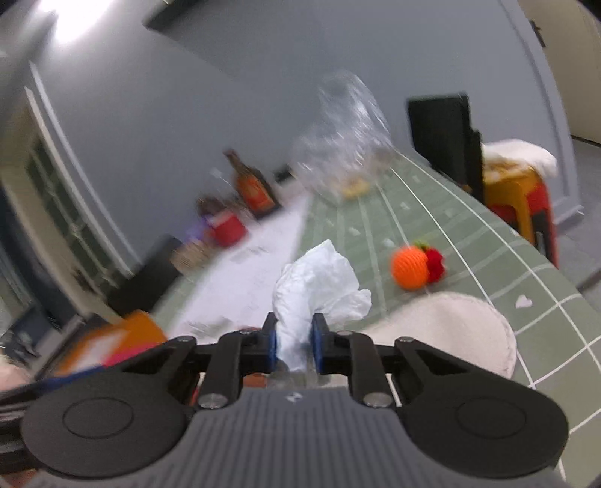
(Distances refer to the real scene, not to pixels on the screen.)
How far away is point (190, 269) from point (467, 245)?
78.4 cm

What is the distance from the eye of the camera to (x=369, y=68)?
77.9cm

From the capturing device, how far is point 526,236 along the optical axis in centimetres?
62.4

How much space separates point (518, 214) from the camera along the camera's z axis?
615 mm

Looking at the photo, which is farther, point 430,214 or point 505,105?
point 505,105

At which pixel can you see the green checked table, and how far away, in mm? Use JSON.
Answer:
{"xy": [470, 233], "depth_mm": 284}

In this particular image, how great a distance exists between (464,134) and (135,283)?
929 millimetres

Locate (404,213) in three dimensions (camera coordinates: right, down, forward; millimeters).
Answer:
(166, -61, 417)

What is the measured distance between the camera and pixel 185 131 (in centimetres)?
93.1

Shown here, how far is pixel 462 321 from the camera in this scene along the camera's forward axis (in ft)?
0.63

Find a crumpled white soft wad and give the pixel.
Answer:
(319, 285)

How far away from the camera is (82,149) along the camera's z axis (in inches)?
38.49

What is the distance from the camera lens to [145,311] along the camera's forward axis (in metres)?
0.73

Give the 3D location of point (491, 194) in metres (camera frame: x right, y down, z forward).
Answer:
(0.543, -0.165, 0.642)

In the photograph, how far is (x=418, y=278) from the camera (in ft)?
0.83

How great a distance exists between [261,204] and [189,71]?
1.963ft

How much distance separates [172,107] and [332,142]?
70.8 centimetres

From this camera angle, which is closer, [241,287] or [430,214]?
[430,214]

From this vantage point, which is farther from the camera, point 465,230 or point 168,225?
point 168,225
